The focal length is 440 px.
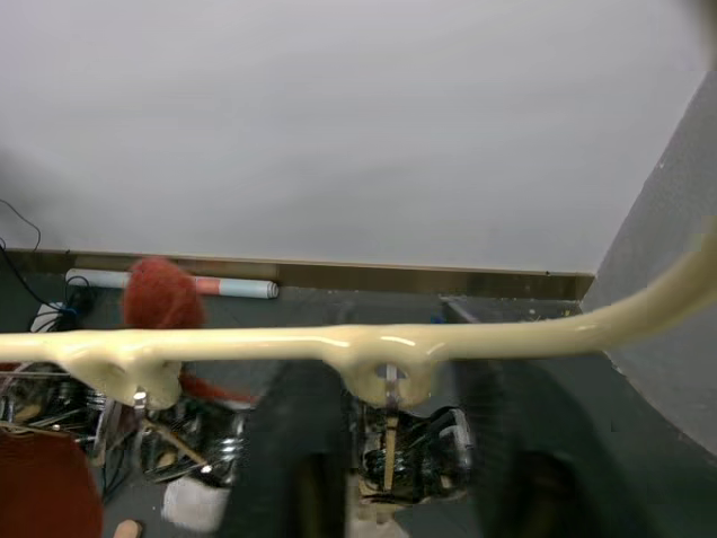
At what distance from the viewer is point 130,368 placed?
0.266ft

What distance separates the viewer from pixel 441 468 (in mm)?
87

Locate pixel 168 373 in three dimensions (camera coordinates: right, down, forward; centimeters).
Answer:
(-3.7, 2.0, 8.6)

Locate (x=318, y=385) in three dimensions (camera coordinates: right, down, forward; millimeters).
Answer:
(-6, 19, 72)

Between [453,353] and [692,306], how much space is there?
0.138 ft

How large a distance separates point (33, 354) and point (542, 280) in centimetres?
103.5

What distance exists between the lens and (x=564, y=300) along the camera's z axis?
103.9 cm

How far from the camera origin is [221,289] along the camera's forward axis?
109.8 centimetres

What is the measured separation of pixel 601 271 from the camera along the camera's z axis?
3.139 feet

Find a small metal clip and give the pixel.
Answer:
(390,446)

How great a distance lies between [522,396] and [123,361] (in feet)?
0.23

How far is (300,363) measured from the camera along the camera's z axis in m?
0.08

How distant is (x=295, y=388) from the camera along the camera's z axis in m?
0.07

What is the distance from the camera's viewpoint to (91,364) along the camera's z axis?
8.2 cm
